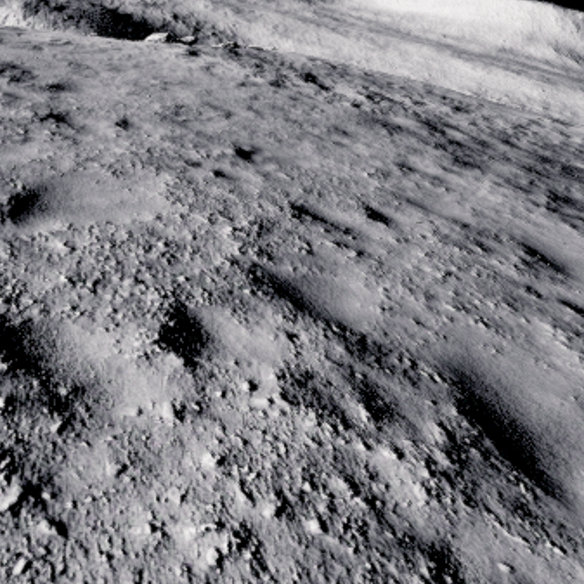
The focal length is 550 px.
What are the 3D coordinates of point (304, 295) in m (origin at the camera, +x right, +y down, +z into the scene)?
(0.06, 0.02, 4.47)

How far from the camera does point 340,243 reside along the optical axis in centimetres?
582

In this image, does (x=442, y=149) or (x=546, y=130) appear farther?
(x=546, y=130)

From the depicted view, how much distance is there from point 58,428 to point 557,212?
8.89 meters

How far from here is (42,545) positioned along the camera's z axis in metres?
1.98

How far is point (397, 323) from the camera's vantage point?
449 centimetres

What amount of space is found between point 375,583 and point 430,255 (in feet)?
14.2

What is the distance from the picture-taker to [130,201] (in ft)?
17.7

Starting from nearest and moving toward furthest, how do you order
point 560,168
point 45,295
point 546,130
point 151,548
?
point 151,548 < point 45,295 < point 560,168 < point 546,130

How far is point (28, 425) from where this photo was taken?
247 centimetres

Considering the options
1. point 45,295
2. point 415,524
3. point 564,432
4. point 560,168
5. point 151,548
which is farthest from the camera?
point 560,168

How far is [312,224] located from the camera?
615 centimetres

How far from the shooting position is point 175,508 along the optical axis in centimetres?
232

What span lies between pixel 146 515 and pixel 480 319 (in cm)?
355

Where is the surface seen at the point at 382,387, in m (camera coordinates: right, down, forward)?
(0.52, 0.58, 3.59)

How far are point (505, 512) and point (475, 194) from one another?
281 inches

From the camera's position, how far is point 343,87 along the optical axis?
1931 centimetres

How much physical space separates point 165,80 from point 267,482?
12.1 meters

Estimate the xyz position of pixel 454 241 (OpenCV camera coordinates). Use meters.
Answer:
(1.82, -0.60, 6.90)

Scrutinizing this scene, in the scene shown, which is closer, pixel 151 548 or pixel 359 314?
pixel 151 548

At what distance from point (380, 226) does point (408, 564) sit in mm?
4720

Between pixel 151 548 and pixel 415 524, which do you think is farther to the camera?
pixel 415 524

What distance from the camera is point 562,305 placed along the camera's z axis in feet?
19.2
